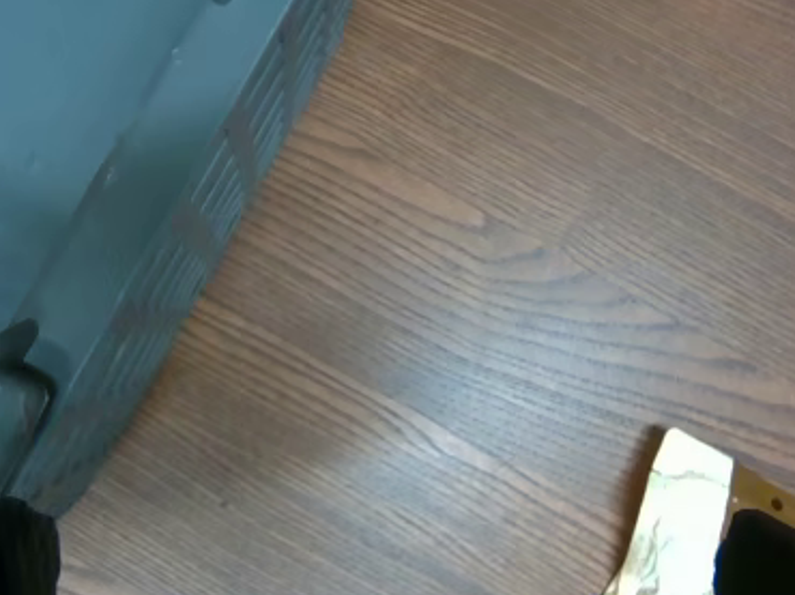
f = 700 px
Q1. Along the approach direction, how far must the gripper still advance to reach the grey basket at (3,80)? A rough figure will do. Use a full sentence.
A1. Along the gripper's pointing direction, the grey basket at (3,80) lies ahead of the fingertips by 0.34m.

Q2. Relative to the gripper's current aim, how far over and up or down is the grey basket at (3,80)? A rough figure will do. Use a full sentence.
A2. In the plane at right angles to the fingers, the tool must move to align with the grey basket at (3,80) by 0.22m left and 0.01m up.

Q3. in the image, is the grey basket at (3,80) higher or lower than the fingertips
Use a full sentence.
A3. The grey basket at (3,80) is higher in the image.

